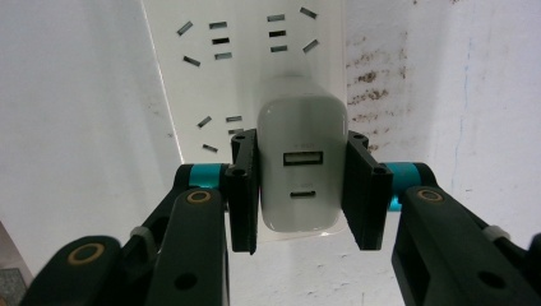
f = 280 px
What is the length of the white USB charger at its widest or tallest, whichever is longer?
Answer: 5.0 cm
How far should the jaws open to grab the white USB charger?
Answer: 2.9 cm
Now determine: the strip or the white USB charger, which is farther from the camera?
Answer: the strip
